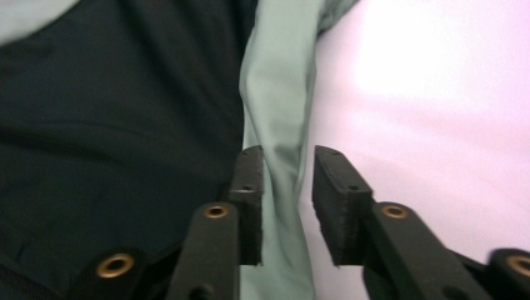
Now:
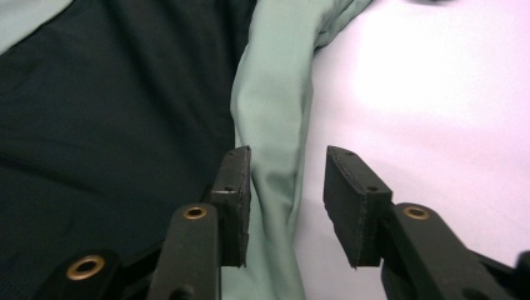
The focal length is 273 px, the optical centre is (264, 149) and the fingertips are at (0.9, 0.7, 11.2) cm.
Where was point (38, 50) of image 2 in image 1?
[55, 36]
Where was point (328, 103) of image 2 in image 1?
[330, 84]
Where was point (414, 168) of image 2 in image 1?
[410, 151]
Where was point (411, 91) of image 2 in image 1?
[410, 74]
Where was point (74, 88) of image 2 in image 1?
[90, 72]
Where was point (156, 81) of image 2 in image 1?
[167, 66]
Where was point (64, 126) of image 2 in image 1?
[84, 109]
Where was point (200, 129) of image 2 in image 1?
[209, 111]
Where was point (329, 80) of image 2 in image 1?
[331, 62]
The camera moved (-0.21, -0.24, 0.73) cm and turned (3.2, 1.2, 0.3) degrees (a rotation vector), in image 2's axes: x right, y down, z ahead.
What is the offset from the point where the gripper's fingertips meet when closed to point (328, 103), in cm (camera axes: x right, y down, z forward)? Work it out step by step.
Same point in image 1: (330, 84)
Lens distortion: small
With the camera's turn undone = (330, 84) rotated by (-3.2, -1.2, -0.3) degrees = (323, 100)
Disparity in x = 323 - 328 = -5 px, too small to triangulate
Estimated depth ≈ 17.9 cm
Right of the camera = (x - centre x) * depth / focal length = (328 - 264) * 17.9 / 273 = 4.2 cm
Down from the camera = (y - centre y) * depth / focal length = (103 - 149) * 17.9 / 273 = -3.0 cm
Offset = (right, down, depth) - fingertips = (4.2, -3.0, 17.9) - (0.9, 0.7, 11.2) = (3.3, -3.7, 6.7) cm
Between the fingers? no
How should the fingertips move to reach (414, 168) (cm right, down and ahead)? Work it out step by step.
Same point in image 1: (410, 151)
Lens distortion: small
With the camera's turn undone = (410, 151) rotated by (-3.2, -1.2, -0.3) degrees = (403, 165)
Disparity in x = 403 - 414 = -11 px
Pixels from centre = 403 - 264 = 139 px
Depth = (focal length * move right - pixels from centre * move ahead) / disparity = (273 * (-0.21) - 139 * 0.73) / (-11) = (-57.33 - 101.47) / (-11) = -158.8 / (-11) = 14.4 cm
Right of the camera = (x - centre x) * depth / focal length = (414 - 264) * 14.4 / 273 = 7.9 cm
Down from the camera = (y - centre y) * depth / focal length = (168 - 149) * 14.4 / 273 = 1.0 cm
Offset = (right, down, depth) - fingertips = (7.9, 1.0, 14.4) - (0.9, 0.7, 11.2) = (7.0, 0.3, 3.2) cm
Between the fingers? no
